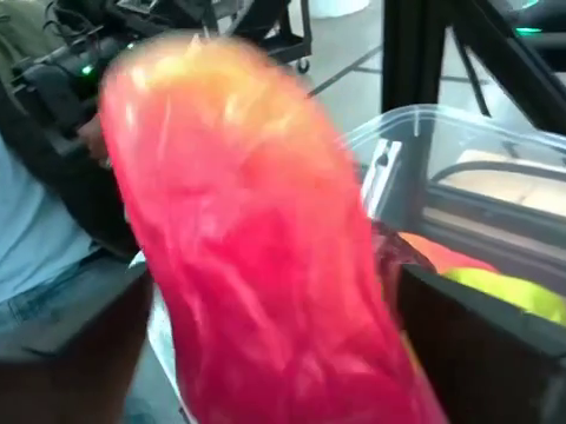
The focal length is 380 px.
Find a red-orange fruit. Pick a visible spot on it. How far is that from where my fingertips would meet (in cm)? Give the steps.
Where the fingertips would meet: pixel (277, 279), depth ≈ 10.9 cm
Red-orange fruit: pixel (251, 224), depth ≈ 9.1 cm
Ahead = object depth - fingertip depth = 9.1 - 10.9 = -1.8 cm
Right of the fingertips ≈ -0.8 cm
Down from the fingertips ≈ -1.6 cm
Total distance = √(ahead² + right² + down²) = √((-1.8)² + (-0.8)² + (-1.6)²) = 2.5 cm
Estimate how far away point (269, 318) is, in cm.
8.8
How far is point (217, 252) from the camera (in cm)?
9.1
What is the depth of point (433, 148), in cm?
29.3
